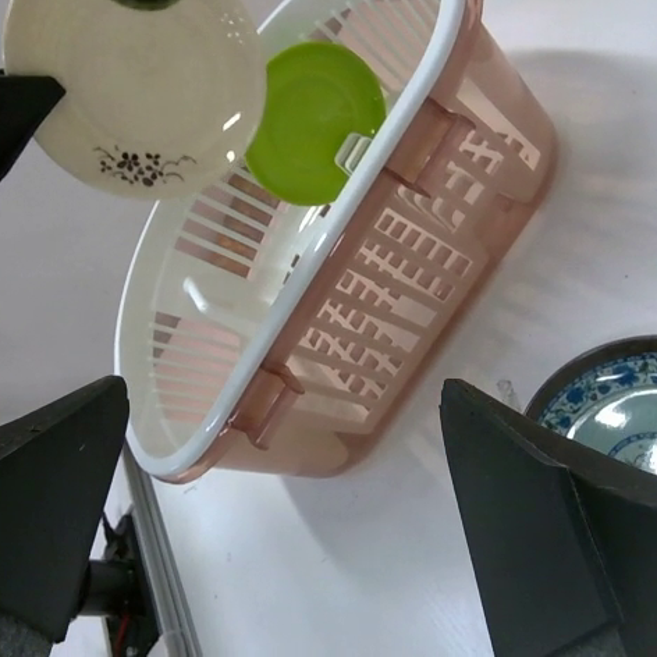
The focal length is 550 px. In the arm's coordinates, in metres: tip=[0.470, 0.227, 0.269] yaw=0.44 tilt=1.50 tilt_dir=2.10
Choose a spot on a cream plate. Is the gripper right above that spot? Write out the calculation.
Cream plate: pixel (131, 93)
Where the gripper would land: (640, 530)
Offset right in the image ~ -0.120 m
Offset up in the image ~ 0.236 m
Image right, in the arm's axes = (cos(yaw), sin(yaw)) = (cos(0.44), sin(0.44)) = (0.905, 0.426)
Image up, in the arm's axes = (-sin(yaw), cos(yaw)) = (-0.426, 0.905)
Move = offset right * image right + offset up * image up = -0.120 * (0.905, 0.426) + 0.236 * (-0.426, 0.905) = (-0.209, 0.162) m
New position = tip + move = (0.470, 0.227) + (-0.209, 0.162) = (0.261, 0.389) m
Length of the move = sqrt((-0.209)**2 + 0.162**2) = 0.264 m
Lined up (within 0.02 m)? 0.264 >= 0.02, so no
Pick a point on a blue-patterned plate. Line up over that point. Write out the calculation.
Blue-patterned plate: pixel (646, 414)
Where the gripper would land: (640, 530)
Offset right in the image ~ 0.024 m
Offset up in the image ~ 0.057 m
Image right, in the arm's axes = (cos(yaw), sin(yaw)) = (cos(0.44), sin(0.44)) = (0.905, 0.426)
Image up, in the arm's axes = (-sin(yaw), cos(yaw)) = (-0.426, 0.905)
Move = offset right * image right + offset up * image up = 0.024 * (0.905, 0.426) + 0.057 * (-0.426, 0.905) = (-0.003, 0.062) m
New position = tip + move = (0.470, 0.227) + (-0.003, 0.062) = (0.467, 0.289) m
Length of the move = sqrt((-0.003)**2 + 0.062**2) = 0.062 m
Lined up already (within 0.02 m)? 0.062 >= 0.02, so no
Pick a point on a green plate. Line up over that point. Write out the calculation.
Green plate: pixel (312, 121)
Where the gripper would land: (640, 530)
Offset right in the image ~ -0.138 m
Offset up in the image ~ 0.381 m
Image right, in the arm's axes = (cos(yaw), sin(yaw)) = (cos(0.44), sin(0.44)) = (0.905, 0.426)
Image up, in the arm's axes = (-sin(yaw), cos(yaw)) = (-0.426, 0.905)
Move = offset right * image right + offset up * image up = -0.138 * (0.905, 0.426) + 0.381 * (-0.426, 0.905) = (-0.287, 0.286) m
New position = tip + move = (0.470, 0.227) + (-0.287, 0.286) = (0.183, 0.513) m
Length of the move = sqrt((-0.287)**2 + 0.286**2) = 0.405 m
Lined up already (within 0.02 m)? 0.405 >= 0.02, so no
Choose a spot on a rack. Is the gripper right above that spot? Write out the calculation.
Rack: pixel (402, 267)
Where the gripper would land: (640, 530)
Offset right in the image ~ -0.061 m
Offset up in the image ~ 0.160 m
Image right, in the arm's axes = (cos(yaw), sin(yaw)) = (cos(0.44), sin(0.44)) = (0.905, 0.426)
Image up, in the arm's axes = (-sin(yaw), cos(yaw)) = (-0.426, 0.905)
Move = offset right * image right + offset up * image up = -0.061 * (0.905, 0.426) + 0.160 * (-0.426, 0.905) = (-0.123, 0.119) m
New position = tip + move = (0.470, 0.227) + (-0.123, 0.119) = (0.347, 0.346) m
Length of the move = sqrt((-0.123)**2 + 0.119**2) = 0.171 m
Lined up (within 0.02 m)? 0.171 >= 0.02, so no
